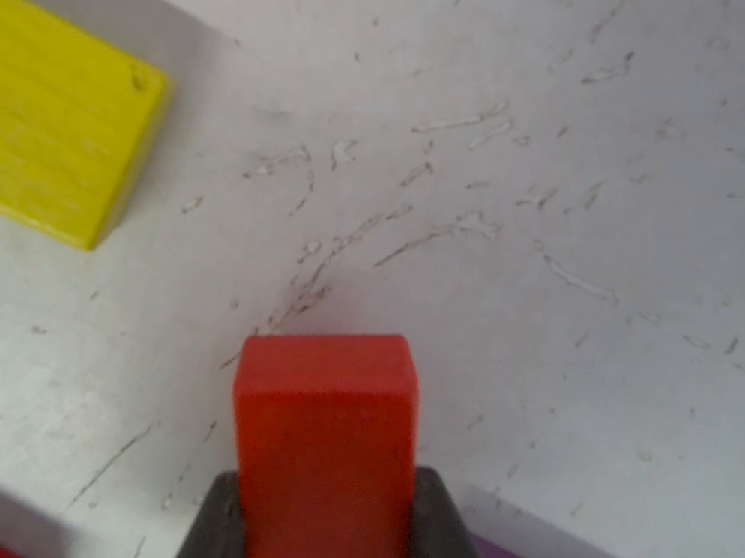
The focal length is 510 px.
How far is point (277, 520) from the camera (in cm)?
8.2
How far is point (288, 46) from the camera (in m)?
0.09
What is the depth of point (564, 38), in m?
0.10
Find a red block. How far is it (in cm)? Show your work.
Position in the image: (327, 393)
Opposite edges: (241, 498), (411, 498)
Span in pixels = 411 − 241 = 170 px
True span ≈ 2.7 cm
Depth = focal length × true span ÷ span in pixels = 510 × 2.7 ÷ 170 = 8.1 cm
